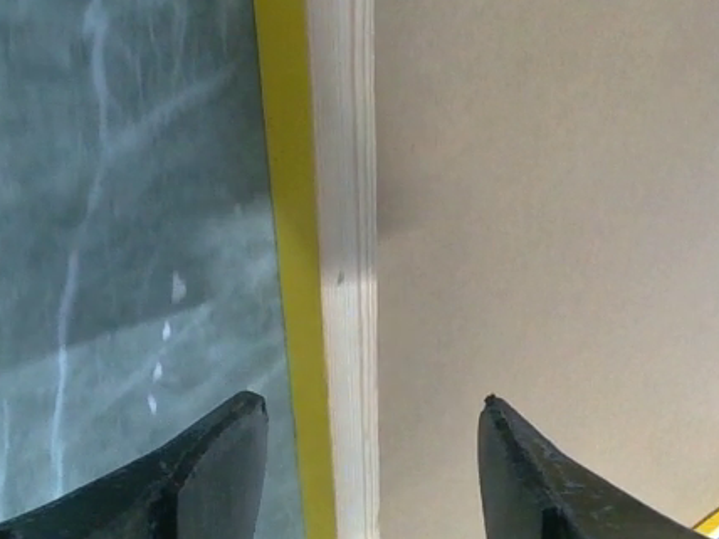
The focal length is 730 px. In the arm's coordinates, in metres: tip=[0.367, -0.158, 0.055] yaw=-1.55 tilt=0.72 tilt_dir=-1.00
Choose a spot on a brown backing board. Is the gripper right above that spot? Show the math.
Brown backing board: at (645, 69)
Going straight down, the gripper lands at: (266, 317)
Offset right in the picture: about 0.125 m
Offset up in the picture: about 0.046 m
Picture right, in the arm's axes = (cos(yaw), sin(yaw)) = (cos(-1.55), sin(-1.55)) = (0.021, -1.000)
Picture up, in the arm's axes = (-sin(yaw), cos(yaw)) = (1.000, 0.021)
Move = offset right * picture right + offset up * picture up = 0.125 * (0.021, -1.000) + 0.046 * (1.000, 0.021) = (0.049, -0.124) m
Goal = tip + move = (0.367, -0.158) + (0.049, -0.124) = (0.416, -0.282) m
Length of the move = sqrt(0.049^2 + (-0.124)^2) = 0.133 m
Lined up (within 0.02 m)? 0.133 >= 0.02, so no
